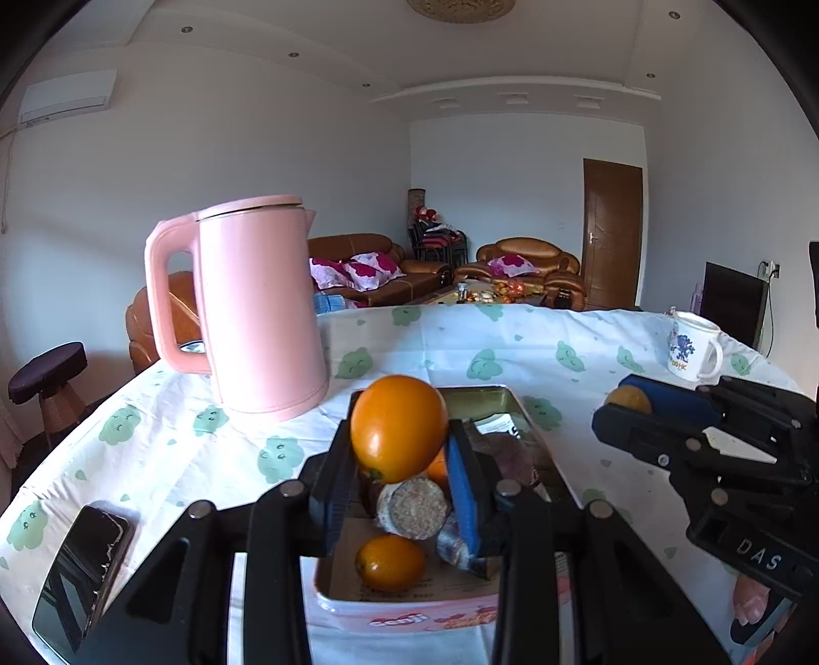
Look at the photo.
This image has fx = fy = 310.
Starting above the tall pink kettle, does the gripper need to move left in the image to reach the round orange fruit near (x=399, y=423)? no
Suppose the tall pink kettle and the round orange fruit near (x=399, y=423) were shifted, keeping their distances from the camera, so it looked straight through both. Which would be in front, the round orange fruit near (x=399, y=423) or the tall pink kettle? the round orange fruit
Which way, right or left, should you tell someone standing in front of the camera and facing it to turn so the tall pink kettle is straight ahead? right
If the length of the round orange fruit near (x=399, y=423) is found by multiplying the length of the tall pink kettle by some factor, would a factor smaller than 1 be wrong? no
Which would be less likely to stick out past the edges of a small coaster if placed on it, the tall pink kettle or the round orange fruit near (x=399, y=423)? the round orange fruit
